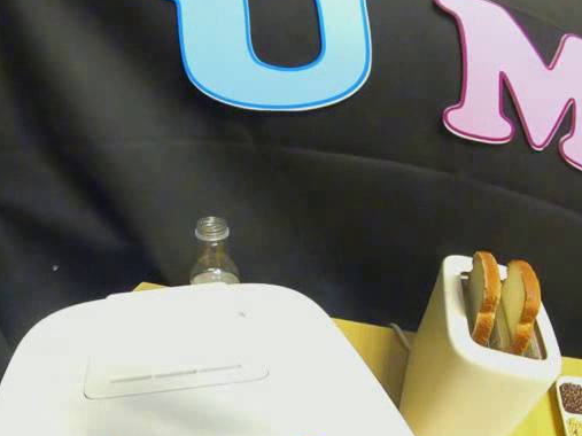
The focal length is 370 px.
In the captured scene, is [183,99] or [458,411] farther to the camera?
[183,99]

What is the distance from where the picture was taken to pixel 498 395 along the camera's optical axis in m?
0.250

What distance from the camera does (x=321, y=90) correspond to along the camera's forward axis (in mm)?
504

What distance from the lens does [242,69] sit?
504mm

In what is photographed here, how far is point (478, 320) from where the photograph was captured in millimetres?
298

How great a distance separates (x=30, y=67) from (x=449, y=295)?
29.98 inches

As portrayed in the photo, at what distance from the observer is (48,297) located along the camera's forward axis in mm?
650

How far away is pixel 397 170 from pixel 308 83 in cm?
18.8

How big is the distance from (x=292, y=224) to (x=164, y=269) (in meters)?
0.244

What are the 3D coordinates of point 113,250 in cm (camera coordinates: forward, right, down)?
(62.5, -32.9, 6.1)

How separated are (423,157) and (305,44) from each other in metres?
0.244

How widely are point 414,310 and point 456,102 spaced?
1.262 ft

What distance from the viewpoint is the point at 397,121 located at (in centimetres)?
50.7

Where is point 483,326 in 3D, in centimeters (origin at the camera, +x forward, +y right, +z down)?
(29.3, 18.4, 9.7)

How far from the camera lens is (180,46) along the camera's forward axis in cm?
50.1

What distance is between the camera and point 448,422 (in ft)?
0.927

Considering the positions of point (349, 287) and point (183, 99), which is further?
point (349, 287)

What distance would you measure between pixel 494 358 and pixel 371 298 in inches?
13.59

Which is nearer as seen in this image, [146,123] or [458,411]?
[458,411]

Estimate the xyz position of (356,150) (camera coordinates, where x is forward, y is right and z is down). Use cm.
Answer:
(52.9, 9.8, -11.3)

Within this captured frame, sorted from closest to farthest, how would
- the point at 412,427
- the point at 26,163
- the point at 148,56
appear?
the point at 412,427, the point at 148,56, the point at 26,163

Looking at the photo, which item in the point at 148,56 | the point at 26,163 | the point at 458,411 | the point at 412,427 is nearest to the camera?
the point at 458,411

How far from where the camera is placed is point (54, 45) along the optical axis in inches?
19.28
